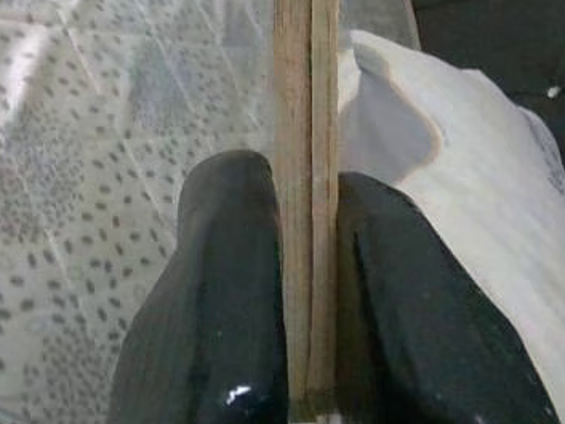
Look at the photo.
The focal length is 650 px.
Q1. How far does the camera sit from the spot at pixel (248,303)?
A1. Roughly 2.6in from the viewpoint.

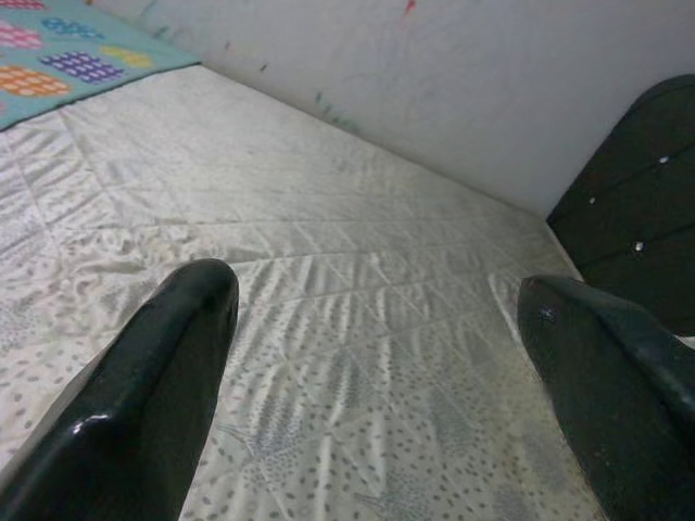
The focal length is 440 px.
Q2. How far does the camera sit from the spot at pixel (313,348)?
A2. Roughly 23.3in from the viewpoint.

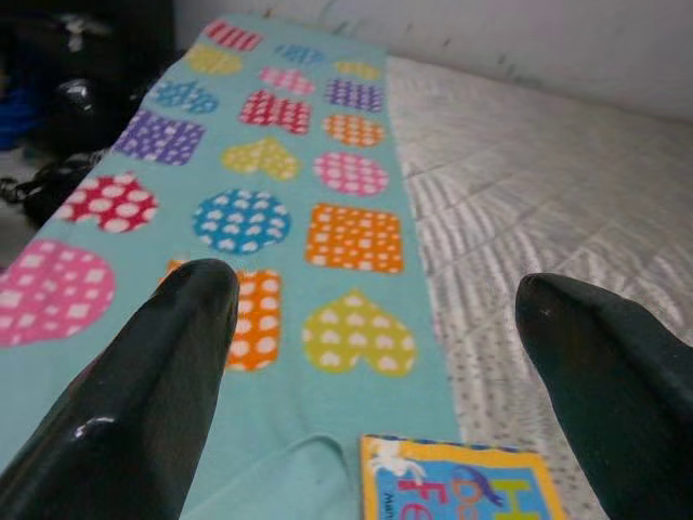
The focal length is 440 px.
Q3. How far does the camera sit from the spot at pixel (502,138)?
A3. Roughly 40.6in from the viewpoint.

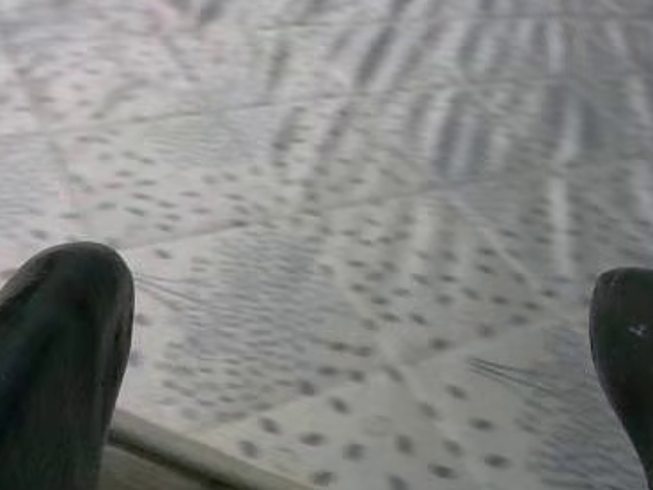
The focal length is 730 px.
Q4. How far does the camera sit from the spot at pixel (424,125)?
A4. Roughly 18.7in from the viewpoint.

